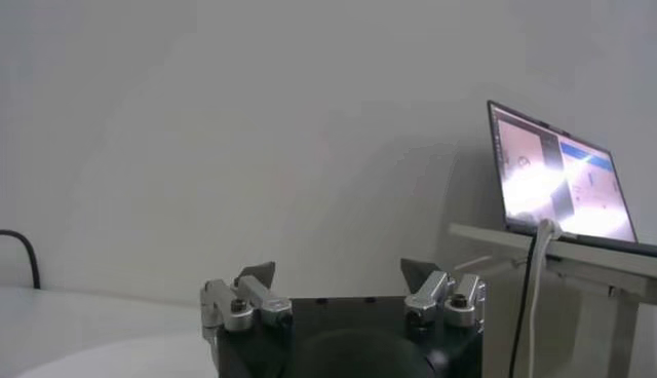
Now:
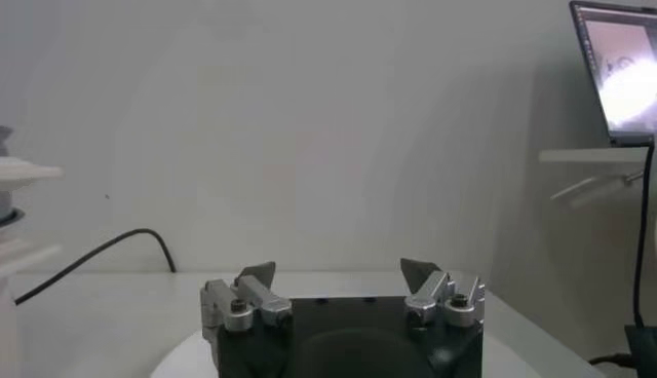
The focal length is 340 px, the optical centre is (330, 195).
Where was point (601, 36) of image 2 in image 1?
[508, 135]
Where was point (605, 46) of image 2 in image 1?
[510, 144]
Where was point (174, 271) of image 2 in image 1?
[37, 287]
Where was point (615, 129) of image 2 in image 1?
[511, 217]
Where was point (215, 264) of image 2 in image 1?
[94, 286]
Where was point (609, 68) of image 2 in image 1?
[511, 163]
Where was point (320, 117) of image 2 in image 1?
[251, 149]
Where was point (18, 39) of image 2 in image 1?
out of view
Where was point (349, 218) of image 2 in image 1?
[260, 257]
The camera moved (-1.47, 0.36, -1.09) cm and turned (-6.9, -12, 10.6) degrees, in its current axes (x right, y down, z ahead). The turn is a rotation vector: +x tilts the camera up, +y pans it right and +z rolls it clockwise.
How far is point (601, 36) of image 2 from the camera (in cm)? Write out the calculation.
Match in image 1: (508, 135)
Lens distortion: small
Without the rotation = (508, 135) rotated by (6.9, 12, -10.6) degrees = (599, 34)
Parallax in x = 599 − 601 = -2 px, too small to triangulate
Depth ≈ 53.8 cm
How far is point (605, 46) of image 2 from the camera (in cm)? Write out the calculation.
Match in image 1: (510, 144)
Lens distortion: small
Without the rotation = (510, 144) rotated by (6.9, 12, -10.6) degrees = (603, 44)
Parallax in x = 603 − 605 = -2 px, too small to triangulate
Depth ≈ 53.4 cm
